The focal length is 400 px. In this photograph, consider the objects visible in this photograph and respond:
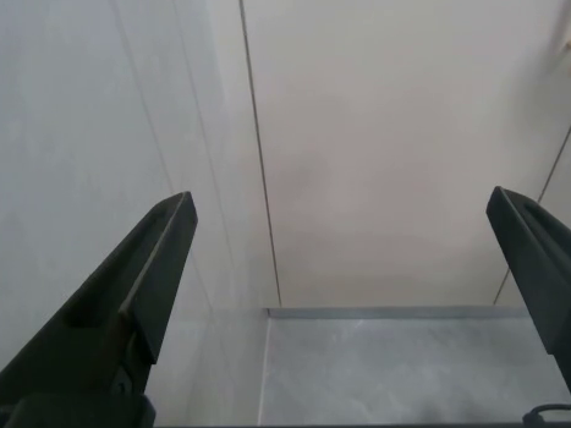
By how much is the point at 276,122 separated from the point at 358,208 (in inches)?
7.93

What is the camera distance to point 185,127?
0.406m

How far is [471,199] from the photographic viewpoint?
0.616m

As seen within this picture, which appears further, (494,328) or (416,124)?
(494,328)

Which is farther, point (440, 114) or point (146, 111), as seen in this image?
point (440, 114)

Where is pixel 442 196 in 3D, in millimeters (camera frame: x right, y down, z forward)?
(249, -28, 617)

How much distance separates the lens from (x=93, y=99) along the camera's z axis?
0.260 meters

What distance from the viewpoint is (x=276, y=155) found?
0.592m

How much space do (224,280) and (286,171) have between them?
0.629ft

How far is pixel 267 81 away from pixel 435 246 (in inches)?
16.03

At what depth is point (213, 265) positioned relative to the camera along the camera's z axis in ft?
1.595

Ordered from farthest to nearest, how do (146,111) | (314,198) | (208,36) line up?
(314,198)
(208,36)
(146,111)

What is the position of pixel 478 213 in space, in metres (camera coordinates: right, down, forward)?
(0.316, -0.001, 0.628)

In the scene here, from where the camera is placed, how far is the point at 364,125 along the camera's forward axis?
55.2 centimetres

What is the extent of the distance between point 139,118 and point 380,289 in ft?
1.949

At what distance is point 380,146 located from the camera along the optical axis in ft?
1.875

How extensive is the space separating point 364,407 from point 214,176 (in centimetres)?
48.8

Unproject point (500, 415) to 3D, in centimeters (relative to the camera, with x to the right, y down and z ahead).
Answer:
(37.8, 35.4, 66.2)

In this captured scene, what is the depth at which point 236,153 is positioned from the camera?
0.590 m

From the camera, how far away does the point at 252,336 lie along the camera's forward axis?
2.239 ft

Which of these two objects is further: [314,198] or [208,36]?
[314,198]

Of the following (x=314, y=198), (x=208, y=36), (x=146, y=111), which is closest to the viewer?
(x=146, y=111)

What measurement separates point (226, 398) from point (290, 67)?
432mm
